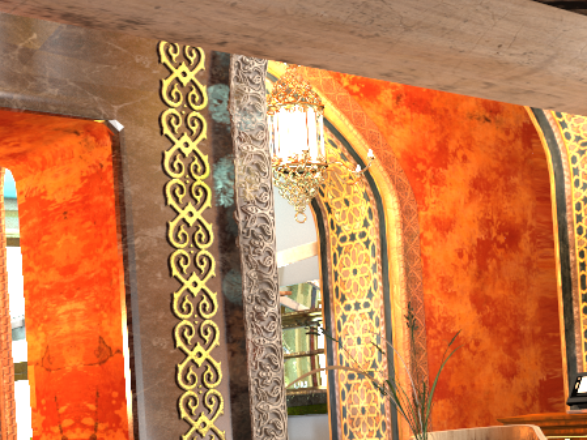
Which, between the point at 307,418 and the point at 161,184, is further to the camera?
the point at 307,418

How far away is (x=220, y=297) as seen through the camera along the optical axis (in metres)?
5.77

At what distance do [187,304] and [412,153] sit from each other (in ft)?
18.7

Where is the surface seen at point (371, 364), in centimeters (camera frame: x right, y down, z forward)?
(75, 140, 1085)

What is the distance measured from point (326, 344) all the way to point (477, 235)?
1.89 m

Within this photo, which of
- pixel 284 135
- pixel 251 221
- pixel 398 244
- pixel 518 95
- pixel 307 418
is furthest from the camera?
pixel 307 418

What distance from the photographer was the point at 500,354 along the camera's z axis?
1132 centimetres

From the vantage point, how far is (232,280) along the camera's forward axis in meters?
5.82

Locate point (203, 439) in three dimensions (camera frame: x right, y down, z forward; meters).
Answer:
(-0.42, 1.07, 5.58)

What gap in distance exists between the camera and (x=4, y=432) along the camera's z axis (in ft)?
27.3

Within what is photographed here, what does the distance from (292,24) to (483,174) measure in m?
8.36

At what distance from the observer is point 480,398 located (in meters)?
11.1

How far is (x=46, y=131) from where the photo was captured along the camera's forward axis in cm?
573

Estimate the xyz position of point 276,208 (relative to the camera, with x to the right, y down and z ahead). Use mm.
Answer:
(-188, -122, 13279)

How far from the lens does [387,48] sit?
12.1 feet

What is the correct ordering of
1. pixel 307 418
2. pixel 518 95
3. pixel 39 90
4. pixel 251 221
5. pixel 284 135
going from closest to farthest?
pixel 518 95 < pixel 39 90 < pixel 251 221 < pixel 284 135 < pixel 307 418

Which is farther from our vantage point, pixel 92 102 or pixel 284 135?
pixel 284 135

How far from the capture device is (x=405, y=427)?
10409mm

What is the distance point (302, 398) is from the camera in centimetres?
1264

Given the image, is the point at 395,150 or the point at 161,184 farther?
the point at 395,150

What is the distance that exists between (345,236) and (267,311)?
217 inches

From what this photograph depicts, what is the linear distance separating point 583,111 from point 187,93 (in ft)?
6.93

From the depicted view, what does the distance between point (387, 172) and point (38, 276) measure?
5008mm
